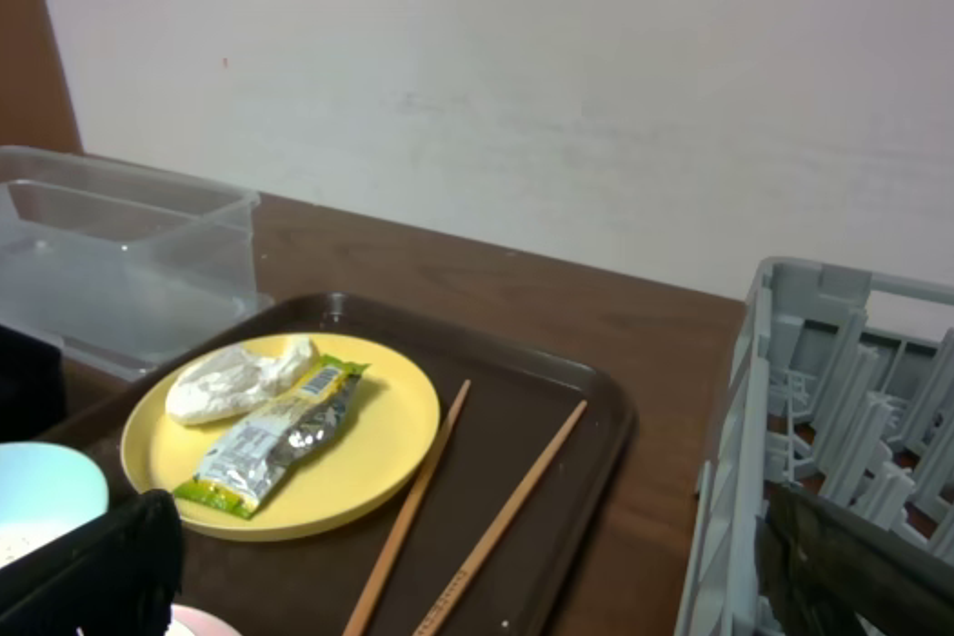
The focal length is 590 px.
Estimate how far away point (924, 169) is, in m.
0.460
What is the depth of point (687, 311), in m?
0.546
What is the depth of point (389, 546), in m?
0.294
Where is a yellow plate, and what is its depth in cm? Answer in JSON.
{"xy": [338, 487], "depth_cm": 32.7}
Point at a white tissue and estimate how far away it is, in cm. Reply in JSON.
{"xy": [237, 378], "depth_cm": 37.8}
